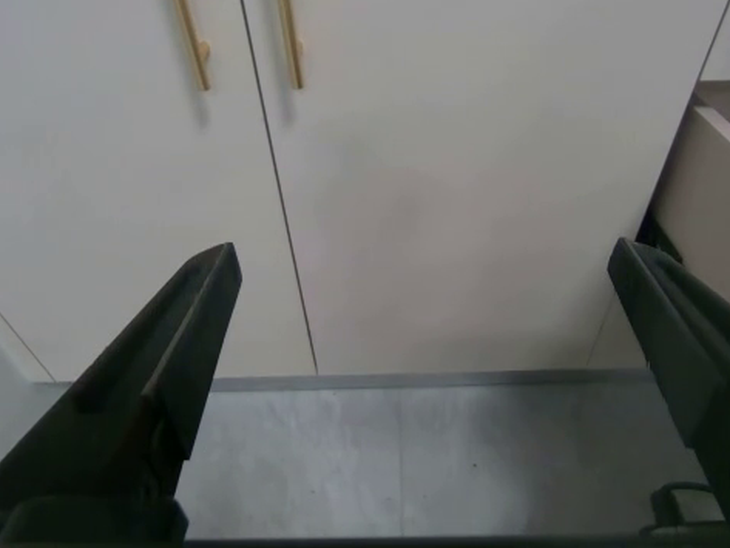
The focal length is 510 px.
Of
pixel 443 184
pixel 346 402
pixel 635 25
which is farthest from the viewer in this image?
pixel 346 402

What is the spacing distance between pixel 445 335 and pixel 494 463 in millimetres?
229

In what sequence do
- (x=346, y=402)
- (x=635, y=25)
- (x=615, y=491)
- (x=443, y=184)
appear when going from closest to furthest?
(x=635, y=25), (x=443, y=184), (x=615, y=491), (x=346, y=402)

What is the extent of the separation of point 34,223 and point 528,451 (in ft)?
2.401

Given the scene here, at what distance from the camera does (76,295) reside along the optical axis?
2.106ft

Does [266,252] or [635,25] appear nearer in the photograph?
[635,25]

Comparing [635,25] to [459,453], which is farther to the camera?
[459,453]

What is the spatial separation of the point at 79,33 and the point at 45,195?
0.191 metres

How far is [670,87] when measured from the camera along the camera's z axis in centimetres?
45.2

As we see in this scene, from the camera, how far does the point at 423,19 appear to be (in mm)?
418

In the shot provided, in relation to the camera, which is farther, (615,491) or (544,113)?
(615,491)

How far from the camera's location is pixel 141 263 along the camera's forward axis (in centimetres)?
60.7

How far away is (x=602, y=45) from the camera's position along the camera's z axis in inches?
16.85

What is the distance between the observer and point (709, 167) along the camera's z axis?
0.466 meters

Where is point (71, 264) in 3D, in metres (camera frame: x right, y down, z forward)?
(-0.348, -0.011, 0.608)

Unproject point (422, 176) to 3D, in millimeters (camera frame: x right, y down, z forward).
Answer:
(61, -103, 523)

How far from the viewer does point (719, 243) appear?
1.480 ft

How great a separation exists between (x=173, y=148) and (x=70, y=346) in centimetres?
37.7

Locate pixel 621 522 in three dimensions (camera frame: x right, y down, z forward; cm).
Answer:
(36.1, 34.9, 67.2)

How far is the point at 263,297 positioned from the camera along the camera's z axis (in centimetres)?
64.7

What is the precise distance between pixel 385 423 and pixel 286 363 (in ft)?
0.665

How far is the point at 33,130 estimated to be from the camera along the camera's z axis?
49.1 centimetres

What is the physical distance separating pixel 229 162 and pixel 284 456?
48.1 centimetres
